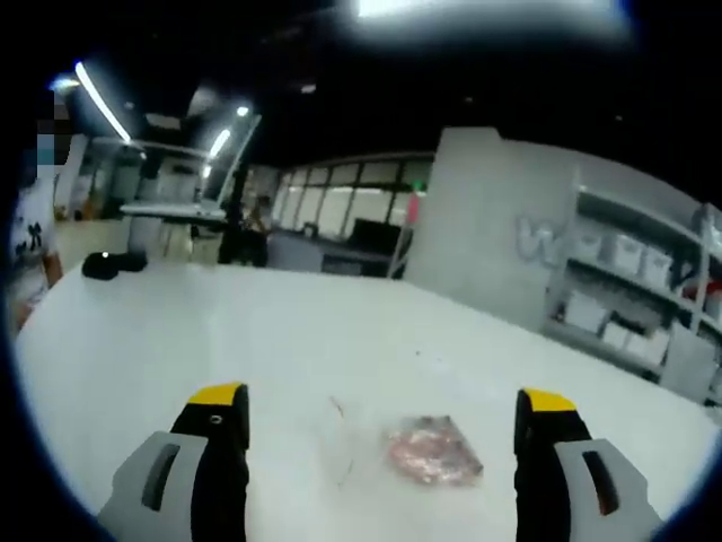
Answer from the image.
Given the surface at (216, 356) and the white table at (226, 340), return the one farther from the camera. white table at (226, 340)
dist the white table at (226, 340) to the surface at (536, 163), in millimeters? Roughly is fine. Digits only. 2837
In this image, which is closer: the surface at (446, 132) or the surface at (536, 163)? surface at (536, 163)
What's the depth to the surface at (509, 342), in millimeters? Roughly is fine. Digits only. 563
